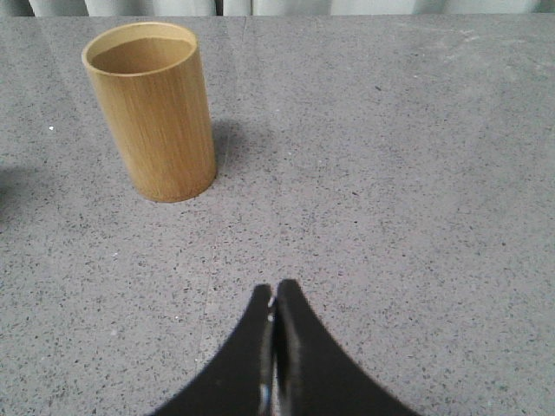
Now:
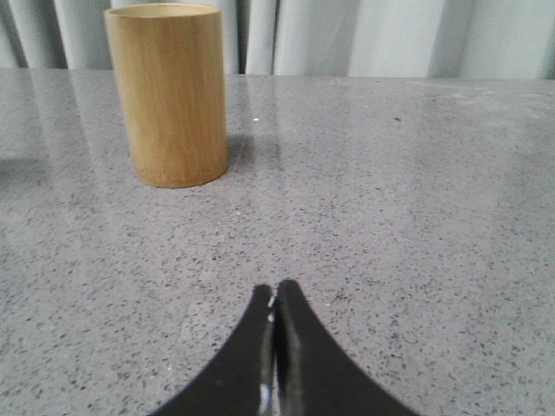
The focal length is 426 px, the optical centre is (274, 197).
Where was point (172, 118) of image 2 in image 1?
[163, 153]
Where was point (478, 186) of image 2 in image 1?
[443, 185]
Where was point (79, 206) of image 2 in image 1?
[90, 230]
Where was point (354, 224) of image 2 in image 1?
[332, 241]
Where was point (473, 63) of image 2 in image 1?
out of view
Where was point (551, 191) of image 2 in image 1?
[507, 189]
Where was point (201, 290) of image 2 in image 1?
[208, 324]
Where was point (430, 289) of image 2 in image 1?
[390, 314]
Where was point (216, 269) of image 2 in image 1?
[218, 301]
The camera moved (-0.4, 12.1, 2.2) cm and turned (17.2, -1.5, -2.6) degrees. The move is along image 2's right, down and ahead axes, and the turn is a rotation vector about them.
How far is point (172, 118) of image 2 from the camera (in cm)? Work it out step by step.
Same point in image 1: (163, 153)
Lens distortion: small
Corrected for the turn = (163, 153) rotated by (-17.2, 1.5, 2.6) degrees = (173, 277)
Shift in y = 277 − 118 = 159 px
Pixels from centre = 277 − 197 = 80 px
Depth = (focal length × move down − pixels from centre × move ahead) ÷ shift = (426 × 12.1 − 80 × 2.2) ÷ 159 = (5154.6 − 176) ÷ 159 = 4978.6 ÷ 159 = 31.3 cm
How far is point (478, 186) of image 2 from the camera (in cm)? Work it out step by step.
Same point in image 1: (443, 185)
Lens distortion: small
Corrected for the turn = (443, 185) rotated by (-17.2, 1.5, 2.6) degrees = (461, 325)
Shift in y = 325 − 186 = 139 px
Pixels from centre = 325 − 197 = 128 px
Depth = (focal length × move down − pixels from centre × move ahead) ÷ shift = (426 × 12.1 − 128 × 2.2) ÷ 139 = (5154.6 − 281.6) ÷ 139 = 4873 ÷ 139 = 35.1 cm
